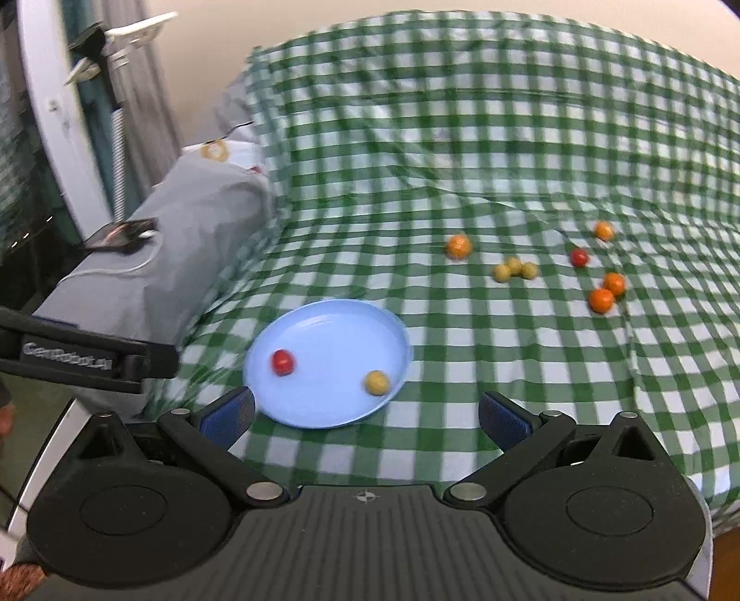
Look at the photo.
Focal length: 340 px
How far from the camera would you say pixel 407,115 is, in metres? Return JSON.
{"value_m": 0.629}

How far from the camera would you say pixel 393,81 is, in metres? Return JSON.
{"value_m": 0.598}

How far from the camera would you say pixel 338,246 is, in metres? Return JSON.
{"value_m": 0.603}

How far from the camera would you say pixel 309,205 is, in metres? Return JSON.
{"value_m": 0.720}

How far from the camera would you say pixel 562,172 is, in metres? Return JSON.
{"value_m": 0.602}

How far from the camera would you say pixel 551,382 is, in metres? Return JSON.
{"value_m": 0.343}

